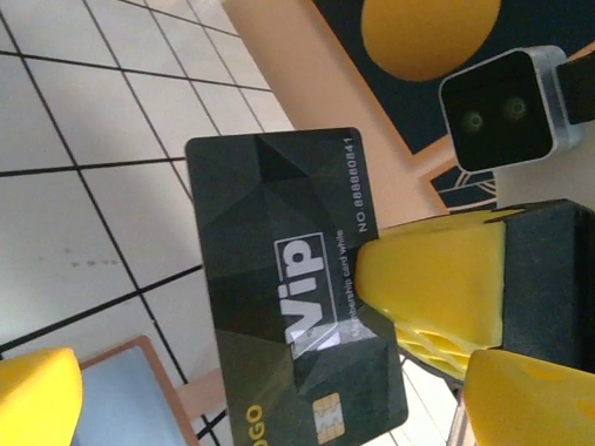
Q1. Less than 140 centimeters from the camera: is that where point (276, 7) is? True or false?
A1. true

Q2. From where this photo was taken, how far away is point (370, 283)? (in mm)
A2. It's roughly 128 millimeters from the lens.

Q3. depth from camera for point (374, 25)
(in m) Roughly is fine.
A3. Its depth is about 0.66 meters.

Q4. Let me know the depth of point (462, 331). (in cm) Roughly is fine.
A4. Somewhere near 12 centimeters.

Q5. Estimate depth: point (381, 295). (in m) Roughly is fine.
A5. 0.13 meters, roughly.

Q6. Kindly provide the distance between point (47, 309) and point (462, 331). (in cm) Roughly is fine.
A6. Close to 23 centimeters.

